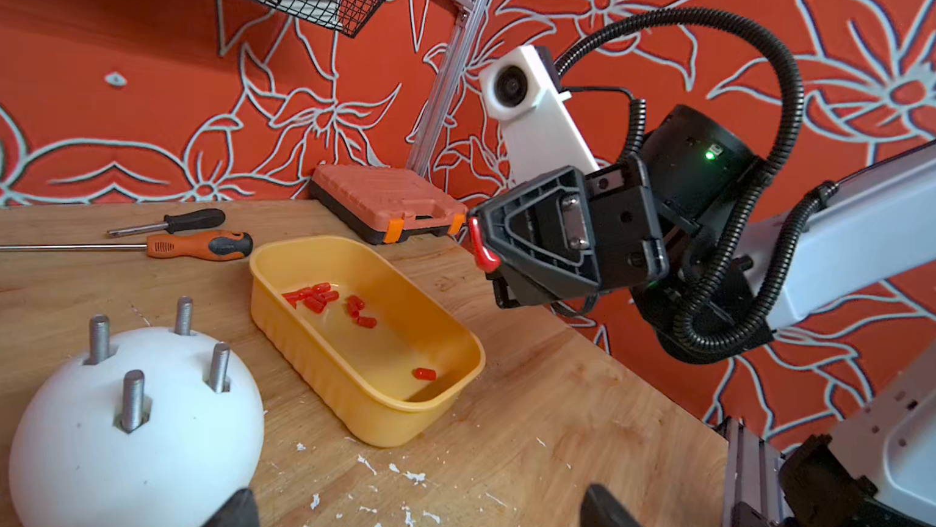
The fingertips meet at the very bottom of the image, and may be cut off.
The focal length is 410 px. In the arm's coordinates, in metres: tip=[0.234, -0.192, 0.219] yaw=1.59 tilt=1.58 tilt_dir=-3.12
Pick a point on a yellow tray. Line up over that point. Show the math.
Yellow tray: pixel (329, 389)
Where the gripper would land: below the image
Gap right in the image ≈ -0.020 m
Gap up in the image ≈ 0.218 m
Image right, in the arm's axes = (cos(yaw), sin(yaw)) = (cos(1.59), sin(1.59)) = (-0.019, 1.000)
Image up, in the arm's axes = (-sin(yaw), cos(yaw)) = (-1.000, -0.019)
Move = gap right * image right + gap up * image up = -0.020 * (-0.019, 1.000) + 0.218 * (-1.000, -0.019) = (-0.218, -0.024) m
Target = tip + move = (0.234, -0.192) + (-0.218, -0.024) = (0.016, -0.216) m
Length of the move = sqrt((-0.218)^2 + (-0.024)^2) = 0.219 m
Lined up before moving (within 0.02 m)? 0.219 >= 0.02, so no
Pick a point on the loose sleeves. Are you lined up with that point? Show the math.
Loose sleeves: pixel (313, 297)
Where the gripper would land: below the image
Gap right in the image ≈ -0.065 m
Gap up in the image ≈ 0.365 m
Image right, in the arm's axes = (cos(yaw), sin(yaw)) = (cos(1.59), sin(1.59)) = (-0.019, 1.000)
Image up, in the arm's axes = (-sin(yaw), cos(yaw)) = (-1.000, -0.019)
Move = gap right * image right + gap up * image up = -0.065 * (-0.019, 1.000) + 0.365 * (-1.000, -0.019) = (-0.364, -0.072) m
Target = tip + move = (0.234, -0.192) + (-0.364, -0.072) = (-0.130, -0.264) m
Length of the move = sqrt((-0.364)^2 + (-0.072)^2) = 0.371 m
Lined up (within 0.02 m)? 0.371 >= 0.02, so no
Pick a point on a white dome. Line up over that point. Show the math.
White dome: pixel (129, 476)
Where the gripper would land: below the image
Gap right in the image ≈ -0.099 m
Gap up in the image ≈ 0.064 m
Image right, in the arm's axes = (cos(yaw), sin(yaw)) = (cos(1.59), sin(1.59)) = (-0.019, 1.000)
Image up, in the arm's axes = (-sin(yaw), cos(yaw)) = (-1.000, -0.019)
Move = gap right * image right + gap up * image up = -0.099 * (-0.019, 1.000) + 0.064 * (-1.000, -0.019) = (-0.062, -0.100) m
Target = tip + move = (0.234, -0.192) + (-0.062, -0.100) = (0.172, -0.292) m
Length of the move = sqrt((-0.062)^2 + (-0.100)^2) = 0.118 m
Lined up before moving (within 0.02 m)? 0.118 >= 0.02, so no
